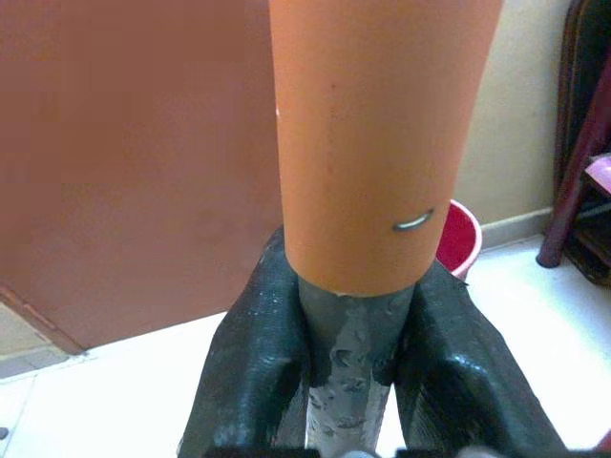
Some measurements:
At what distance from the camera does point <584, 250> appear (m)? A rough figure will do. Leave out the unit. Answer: 0.90
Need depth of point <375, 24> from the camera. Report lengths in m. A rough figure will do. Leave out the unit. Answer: 0.04
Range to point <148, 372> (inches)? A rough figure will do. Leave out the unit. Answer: 38
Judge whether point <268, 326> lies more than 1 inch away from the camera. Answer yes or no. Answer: Yes.
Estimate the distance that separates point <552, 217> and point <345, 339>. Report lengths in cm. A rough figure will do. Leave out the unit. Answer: 98
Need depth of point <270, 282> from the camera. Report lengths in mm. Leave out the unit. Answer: 68
